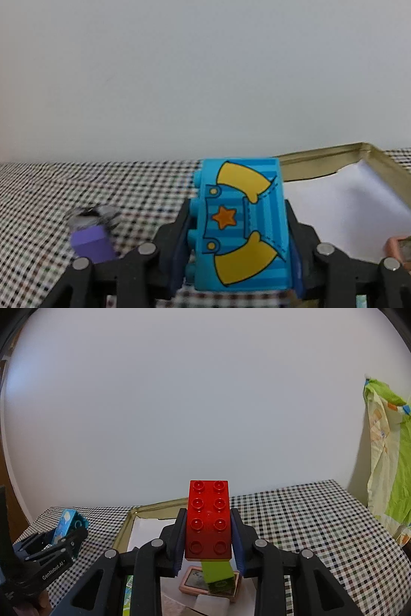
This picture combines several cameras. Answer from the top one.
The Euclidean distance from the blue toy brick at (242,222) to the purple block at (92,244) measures 177 millimeters.
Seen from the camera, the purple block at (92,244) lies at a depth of 176 millimeters.
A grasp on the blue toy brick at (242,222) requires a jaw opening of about 39 millimeters.
